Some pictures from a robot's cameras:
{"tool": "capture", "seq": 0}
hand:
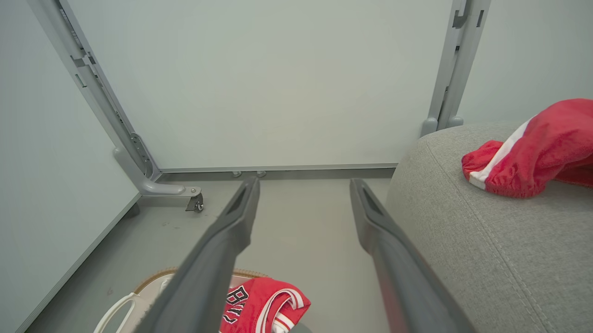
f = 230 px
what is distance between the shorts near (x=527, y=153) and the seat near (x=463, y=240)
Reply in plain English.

The distance is about 114 mm.

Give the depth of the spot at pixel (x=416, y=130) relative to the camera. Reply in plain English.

It's roughly 678 mm from the lens.

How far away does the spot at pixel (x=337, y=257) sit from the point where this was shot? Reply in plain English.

Estimated at 589 mm.

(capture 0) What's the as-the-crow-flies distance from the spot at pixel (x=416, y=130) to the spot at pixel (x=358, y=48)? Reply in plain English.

Around 300 mm, point to point.

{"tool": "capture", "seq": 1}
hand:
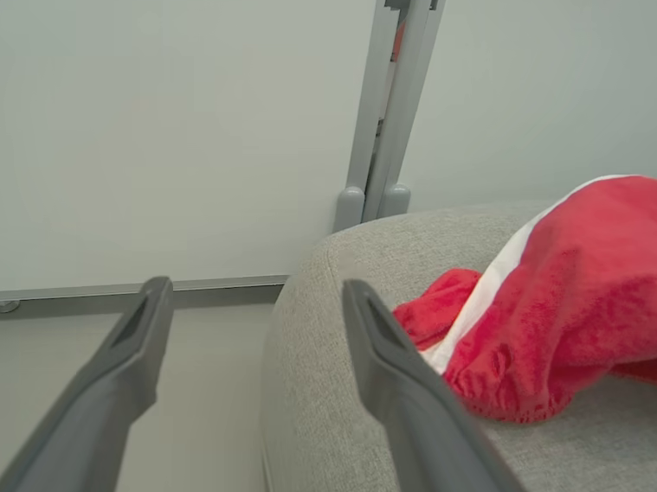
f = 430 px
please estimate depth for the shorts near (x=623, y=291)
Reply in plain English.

Roughly 171 mm.

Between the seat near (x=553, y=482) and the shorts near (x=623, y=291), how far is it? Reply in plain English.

Looks like 84 mm.

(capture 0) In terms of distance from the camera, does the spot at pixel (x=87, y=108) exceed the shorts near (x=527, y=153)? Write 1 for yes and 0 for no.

1

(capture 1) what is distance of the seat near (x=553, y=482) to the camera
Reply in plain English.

190 mm or so.

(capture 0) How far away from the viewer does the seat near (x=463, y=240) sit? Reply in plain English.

Estimated at 255 mm.

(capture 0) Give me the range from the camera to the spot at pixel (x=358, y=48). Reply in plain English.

Approximately 568 mm.

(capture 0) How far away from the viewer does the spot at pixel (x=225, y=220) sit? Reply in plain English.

Somewhere near 83 mm.

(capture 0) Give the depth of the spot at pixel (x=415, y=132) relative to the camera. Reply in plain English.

Roughly 681 mm.

